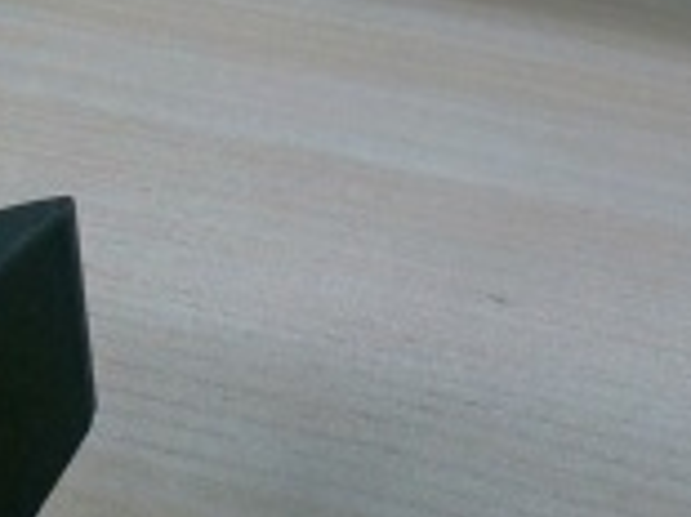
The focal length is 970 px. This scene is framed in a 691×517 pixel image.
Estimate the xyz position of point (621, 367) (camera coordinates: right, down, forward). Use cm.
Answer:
(4.8, 1.9, 16.7)

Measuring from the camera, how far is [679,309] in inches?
6.77

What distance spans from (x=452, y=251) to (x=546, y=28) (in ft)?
0.215

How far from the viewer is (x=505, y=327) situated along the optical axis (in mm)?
174

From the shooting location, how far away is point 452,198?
0.626 ft

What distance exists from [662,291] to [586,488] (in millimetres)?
41

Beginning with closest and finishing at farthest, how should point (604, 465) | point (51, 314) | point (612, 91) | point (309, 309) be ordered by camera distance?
point (51, 314) < point (604, 465) < point (309, 309) < point (612, 91)

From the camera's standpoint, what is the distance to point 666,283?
0.575ft

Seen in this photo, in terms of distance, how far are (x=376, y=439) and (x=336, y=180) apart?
56 millimetres

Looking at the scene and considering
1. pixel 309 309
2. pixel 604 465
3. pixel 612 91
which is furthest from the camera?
pixel 612 91

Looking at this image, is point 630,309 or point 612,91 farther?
point 612,91

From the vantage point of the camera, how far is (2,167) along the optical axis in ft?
0.673

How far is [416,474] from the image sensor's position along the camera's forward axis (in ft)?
0.526

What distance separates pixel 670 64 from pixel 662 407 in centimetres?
8.3

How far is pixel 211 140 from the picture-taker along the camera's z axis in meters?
0.205

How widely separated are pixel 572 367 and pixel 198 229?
76mm

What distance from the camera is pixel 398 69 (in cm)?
21.2

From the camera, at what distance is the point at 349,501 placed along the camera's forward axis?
6.26 inches

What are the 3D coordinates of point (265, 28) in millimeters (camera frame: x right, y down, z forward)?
(-18, -53, 223)

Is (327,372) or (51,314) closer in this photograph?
(51,314)

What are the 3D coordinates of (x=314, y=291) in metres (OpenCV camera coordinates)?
(-0.005, 0.006, 0.181)

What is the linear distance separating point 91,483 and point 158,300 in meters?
0.035

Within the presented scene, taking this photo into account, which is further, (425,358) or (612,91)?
(612,91)
